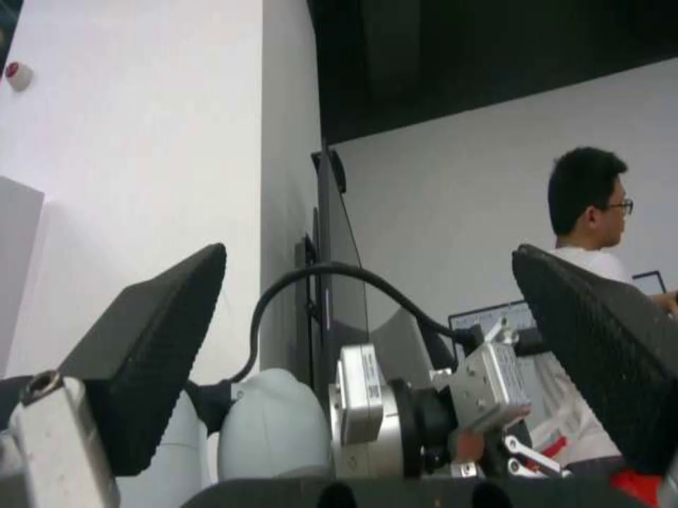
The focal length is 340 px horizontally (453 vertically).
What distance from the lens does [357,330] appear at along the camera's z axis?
4.242ft

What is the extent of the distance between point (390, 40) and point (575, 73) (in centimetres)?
207.5

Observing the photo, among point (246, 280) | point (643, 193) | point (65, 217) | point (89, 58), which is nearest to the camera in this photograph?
point (246, 280)

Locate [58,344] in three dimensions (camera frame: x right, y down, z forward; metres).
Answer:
(-0.922, 0.220, 1.088)

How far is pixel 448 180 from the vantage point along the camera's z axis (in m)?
3.50

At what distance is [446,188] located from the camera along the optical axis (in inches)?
136.92

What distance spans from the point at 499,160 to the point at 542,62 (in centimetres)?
89.3

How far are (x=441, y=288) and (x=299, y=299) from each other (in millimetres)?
2357

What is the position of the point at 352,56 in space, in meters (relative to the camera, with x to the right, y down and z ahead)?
(0.109, -1.548, 3.539)

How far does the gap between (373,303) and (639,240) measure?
7.767 feet

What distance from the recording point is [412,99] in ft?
11.93

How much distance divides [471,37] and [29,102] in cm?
342.7

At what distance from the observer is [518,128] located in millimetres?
3516

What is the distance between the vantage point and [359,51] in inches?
137.02

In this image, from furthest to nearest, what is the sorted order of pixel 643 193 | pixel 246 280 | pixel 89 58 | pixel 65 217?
pixel 643 193 > pixel 89 58 > pixel 65 217 > pixel 246 280

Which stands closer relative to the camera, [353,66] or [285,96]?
[285,96]

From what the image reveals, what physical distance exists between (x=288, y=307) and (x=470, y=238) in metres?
2.50

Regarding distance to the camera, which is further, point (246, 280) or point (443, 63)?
point (443, 63)

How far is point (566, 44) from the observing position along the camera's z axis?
3.37 m

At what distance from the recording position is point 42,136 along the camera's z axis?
1.36 m

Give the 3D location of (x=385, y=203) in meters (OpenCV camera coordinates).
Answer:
(0.454, -0.395, 3.551)

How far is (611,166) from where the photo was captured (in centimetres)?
118.8

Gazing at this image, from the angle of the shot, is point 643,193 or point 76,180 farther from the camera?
point 643,193
